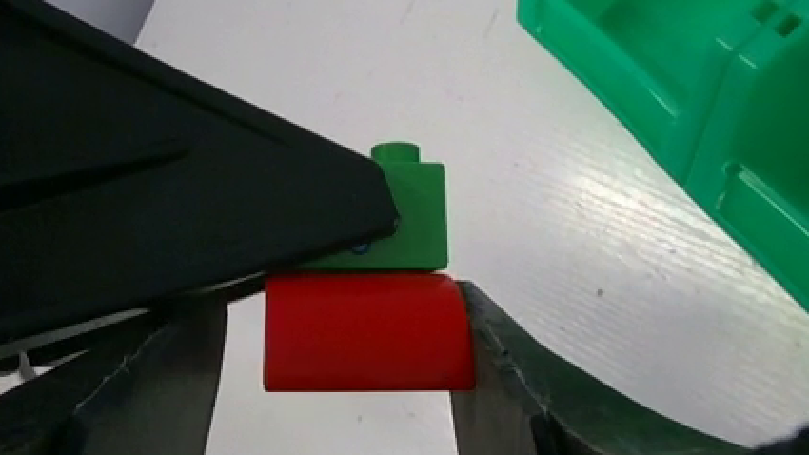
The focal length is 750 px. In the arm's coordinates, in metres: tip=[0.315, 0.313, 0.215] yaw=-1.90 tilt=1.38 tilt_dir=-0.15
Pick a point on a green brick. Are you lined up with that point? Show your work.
Green brick: pixel (417, 181)
Going straight down, the gripper lands at: (332, 298)
Gap right in the picture ≈ 0.031 m
Gap up in the picture ≈ 0.013 m
Picture right, in the arm's axes = (cos(yaw), sin(yaw)) = (cos(-1.90), sin(-1.90)) = (-0.323, -0.946)
Picture up, in the arm's axes = (-sin(yaw), cos(yaw)) = (0.946, -0.323)
Move = gap right × picture right + gap up × picture up = 0.031 × (-0.323, -0.946) + 0.013 × (0.946, -0.323) = (0.002, -0.034) m
Goal = tip + move = (0.315, 0.313) + (0.002, -0.034) = (0.317, 0.279) m
Length of the move = √(0.002² + (-0.034)²) = 0.034 m
Lined up (within 0.02 m)? 0.034 ≥ 0.02, so no
